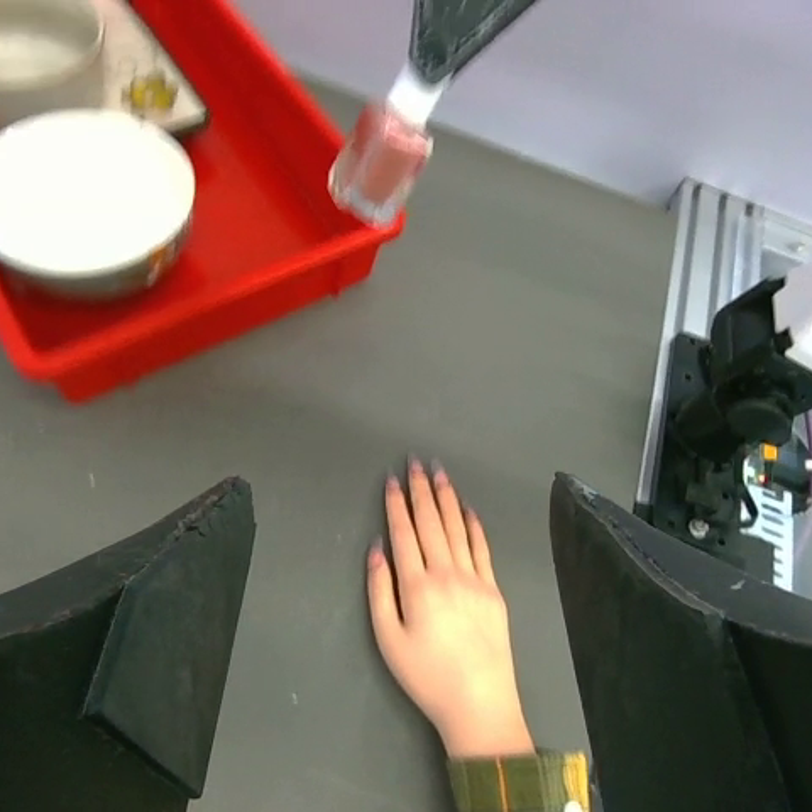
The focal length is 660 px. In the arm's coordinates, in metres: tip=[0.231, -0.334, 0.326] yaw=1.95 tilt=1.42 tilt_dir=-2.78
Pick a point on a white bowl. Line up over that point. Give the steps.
White bowl: at (75, 195)
Where the gripper would land: (331, 693)
Gap right in the picture ≈ -0.213 m
Gap up in the picture ≈ 0.322 m
Picture right, in the arm's axes = (cos(yaw), sin(yaw)) = (cos(1.95), sin(1.95)) = (-0.370, 0.929)
Picture up, in the arm's axes = (-sin(yaw), cos(yaw)) = (-0.929, -0.370)
Move = gap right * picture right + gap up * picture up = -0.213 * (-0.370, 0.929) + 0.322 * (-0.929, -0.370) = (-0.220, -0.317) m
New position = tip + move = (0.231, -0.334) + (-0.220, -0.317) = (0.011, -0.651) m
Length of the move = sqrt((-0.220)^2 + (-0.317)^2) = 0.386 m
Lined up before moving (within 0.02 m)? 0.386 >= 0.02, so no
